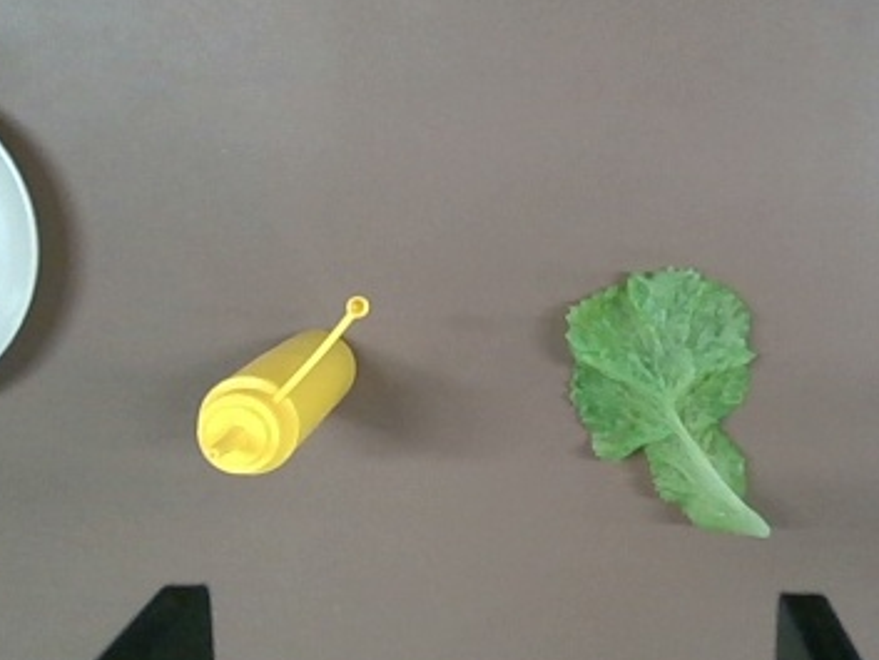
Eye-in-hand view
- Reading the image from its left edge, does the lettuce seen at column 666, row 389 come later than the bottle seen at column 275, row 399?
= yes
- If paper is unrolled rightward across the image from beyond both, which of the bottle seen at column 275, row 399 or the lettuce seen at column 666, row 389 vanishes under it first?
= the bottle
